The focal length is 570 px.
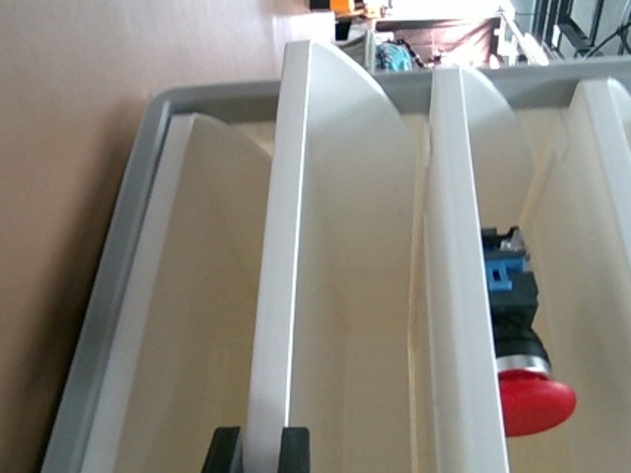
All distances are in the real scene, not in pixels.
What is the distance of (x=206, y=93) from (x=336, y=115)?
0.08 metres

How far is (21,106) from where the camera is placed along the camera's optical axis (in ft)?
0.65

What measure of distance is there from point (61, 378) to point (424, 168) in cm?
18.8

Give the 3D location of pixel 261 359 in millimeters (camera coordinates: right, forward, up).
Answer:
(-16, 168, -36)

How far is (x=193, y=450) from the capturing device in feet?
0.90

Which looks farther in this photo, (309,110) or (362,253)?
(362,253)

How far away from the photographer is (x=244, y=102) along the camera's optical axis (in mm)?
288

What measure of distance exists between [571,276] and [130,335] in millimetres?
202

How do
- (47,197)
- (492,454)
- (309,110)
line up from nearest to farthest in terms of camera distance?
(492,454), (47,197), (309,110)

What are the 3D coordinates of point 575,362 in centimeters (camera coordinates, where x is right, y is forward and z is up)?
(12.1, 26.8, -5.9)

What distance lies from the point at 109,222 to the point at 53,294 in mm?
56

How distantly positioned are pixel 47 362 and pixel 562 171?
251mm

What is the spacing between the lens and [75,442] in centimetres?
21.1

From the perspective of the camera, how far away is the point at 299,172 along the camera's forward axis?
0.20 meters

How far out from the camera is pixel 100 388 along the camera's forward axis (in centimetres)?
22.3

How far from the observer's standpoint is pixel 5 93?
0.19 meters

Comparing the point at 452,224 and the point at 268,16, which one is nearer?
the point at 452,224

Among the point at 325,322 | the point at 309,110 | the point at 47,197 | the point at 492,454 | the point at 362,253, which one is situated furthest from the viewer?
the point at 362,253

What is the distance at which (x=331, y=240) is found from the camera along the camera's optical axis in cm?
29.1

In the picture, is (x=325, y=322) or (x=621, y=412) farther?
(x=325, y=322)

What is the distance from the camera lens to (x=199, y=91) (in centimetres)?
29.1

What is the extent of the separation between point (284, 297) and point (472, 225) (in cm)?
8.2

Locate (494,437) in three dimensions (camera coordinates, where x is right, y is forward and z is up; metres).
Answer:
(0.055, 0.174, -0.061)
